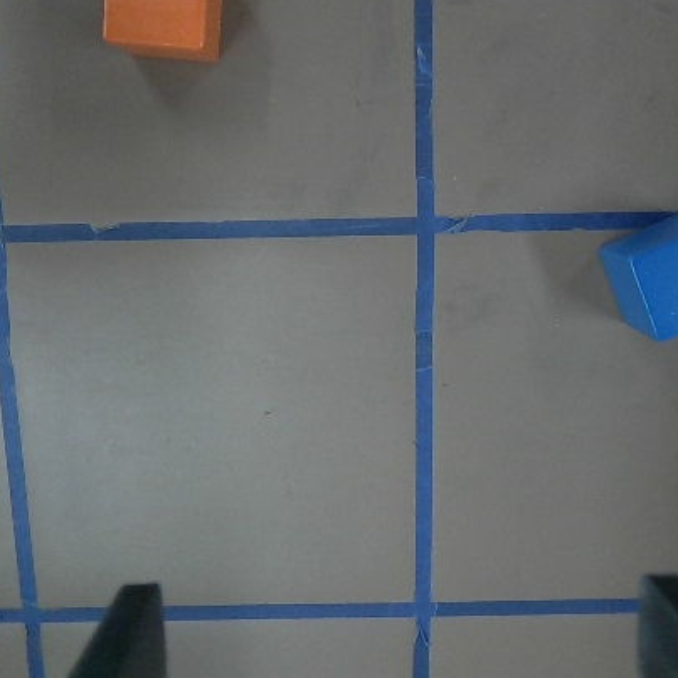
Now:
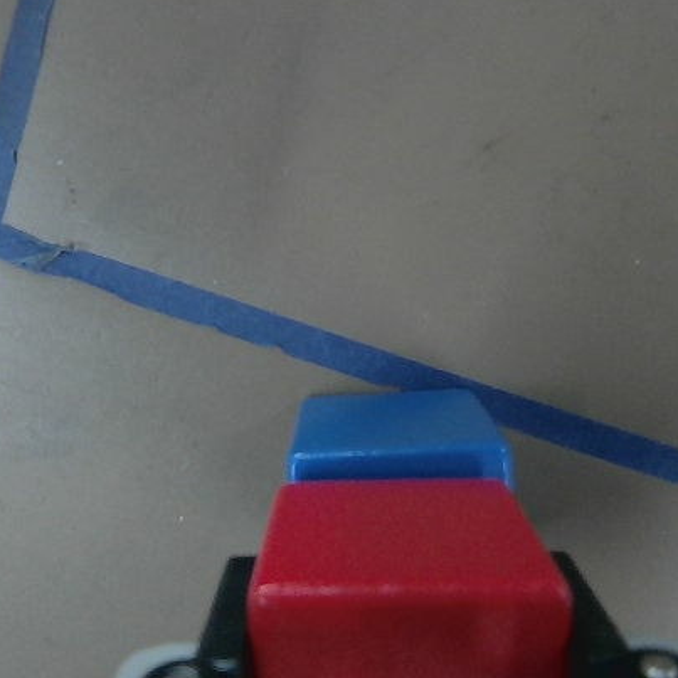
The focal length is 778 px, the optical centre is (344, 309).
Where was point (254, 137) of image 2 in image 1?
[540, 135]
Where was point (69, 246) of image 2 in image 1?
[469, 215]
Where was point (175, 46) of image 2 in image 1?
[492, 107]
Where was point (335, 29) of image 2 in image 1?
[562, 72]
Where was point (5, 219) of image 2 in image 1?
[436, 213]
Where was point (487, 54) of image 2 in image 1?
[635, 58]
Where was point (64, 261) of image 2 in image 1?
[469, 223]
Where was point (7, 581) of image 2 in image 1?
[483, 385]
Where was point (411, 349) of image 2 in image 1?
[642, 206]
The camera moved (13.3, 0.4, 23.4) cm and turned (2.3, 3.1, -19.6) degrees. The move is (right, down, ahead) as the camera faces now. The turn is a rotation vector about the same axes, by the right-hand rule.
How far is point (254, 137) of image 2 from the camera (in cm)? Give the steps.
Same point in image 1: (540, 135)
Lens distortion: small
Corrected for the turn = (540, 135) rotated by (-2.3, -3.1, 19.6) degrees = (536, 236)
Parallax in x = 536 - 254 = 282 px
Pixels from centre = 536 - 344 = 192 px
Depth = (focal length * move right - pixels from centre * move ahead) / parallax = (778 * 13.3 - 192 * 23.4) / 282 = (10347.4 - 4492.8) / 282 = 5854.6 / 282 = 20.8 cm
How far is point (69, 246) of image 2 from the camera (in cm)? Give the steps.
Same point in image 1: (469, 215)
Lens distortion: small
Corrected for the turn = (469, 215) rotated by (-2.3, -3.1, 19.6) degrees = (445, 286)
Parallax in x = 445 - 69 = 376 px
Pixels from centre = 445 - 344 = 101 px
Depth = (focal length * move right - pixels from centre * move ahead) / parallax = (778 * 13.3 - 101 * 23.4) / 376 = (10347.4 - 2363.4) / 376 = 7984 / 376 = 21.2 cm
